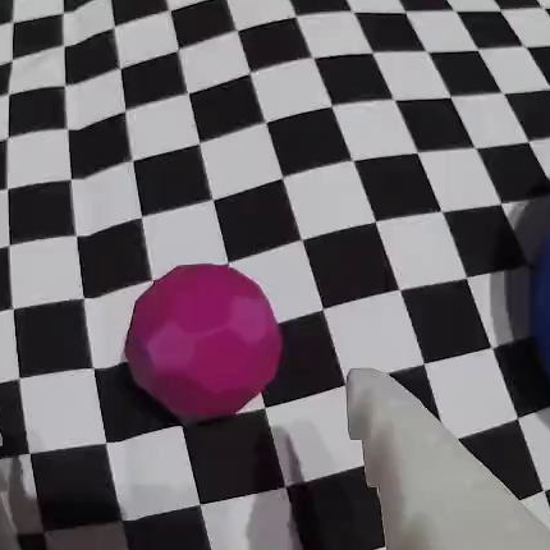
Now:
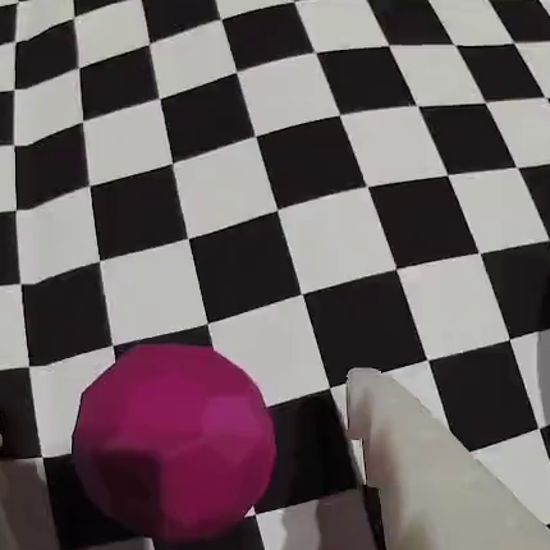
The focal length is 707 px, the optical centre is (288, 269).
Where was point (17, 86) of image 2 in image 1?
[67, 82]
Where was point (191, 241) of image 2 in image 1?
[215, 201]
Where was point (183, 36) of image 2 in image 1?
[206, 44]
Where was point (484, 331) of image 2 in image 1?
[445, 271]
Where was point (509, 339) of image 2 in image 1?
[466, 277]
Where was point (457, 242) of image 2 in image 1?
[424, 203]
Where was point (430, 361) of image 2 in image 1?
[401, 290]
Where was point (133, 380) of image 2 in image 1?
[177, 286]
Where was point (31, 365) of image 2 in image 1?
[85, 297]
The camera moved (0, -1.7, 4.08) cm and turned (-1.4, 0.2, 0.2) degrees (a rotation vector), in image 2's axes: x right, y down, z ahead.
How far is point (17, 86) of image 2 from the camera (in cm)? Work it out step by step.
Match in image 1: (67, 82)
Lens distortion: too large to triangulate
Estimated depth ≈ 17.6 cm
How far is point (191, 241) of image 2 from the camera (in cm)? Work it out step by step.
Match in image 1: (215, 201)
Lens distortion: small
Corrected for the turn = (215, 201) rotated by (1.4, -0.2, -0.2) degrees = (212, 184)
Parallax in y = 184 - 241 = -57 px
Pixels from centre = 184 - 269 = -85 px
Depth = (focal length × move down - pixels from centre × move ahead) / parallax = (707 × (-1.7) - (-85) × 4.08) / (-57) = (-1201.9 - (-346.8)) / (-57) = -855.1 / (-57) = 15.0 cm
